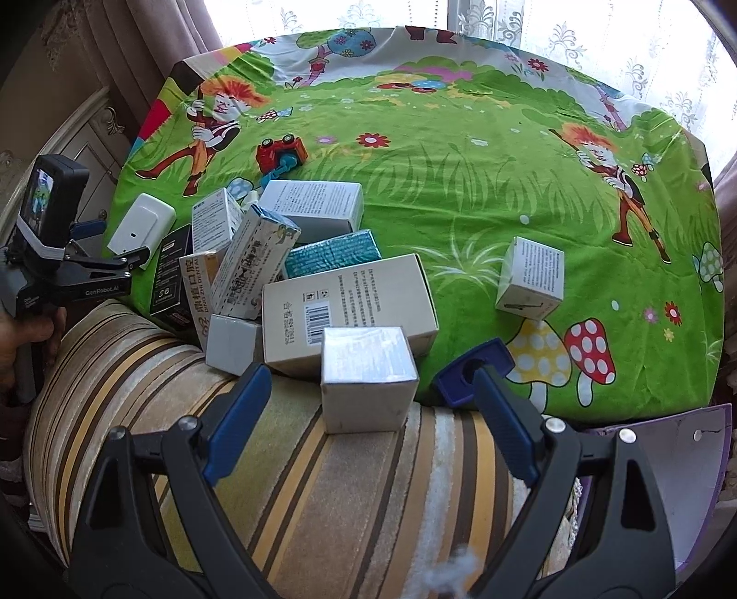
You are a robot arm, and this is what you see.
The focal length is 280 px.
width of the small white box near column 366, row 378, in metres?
0.039 metres
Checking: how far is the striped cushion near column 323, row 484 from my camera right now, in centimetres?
10.2 centimetres
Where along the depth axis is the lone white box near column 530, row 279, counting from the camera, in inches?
6.4 inches
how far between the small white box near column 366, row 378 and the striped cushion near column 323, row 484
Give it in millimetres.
55 millimetres
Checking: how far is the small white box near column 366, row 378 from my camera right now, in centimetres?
10.9 centimetres
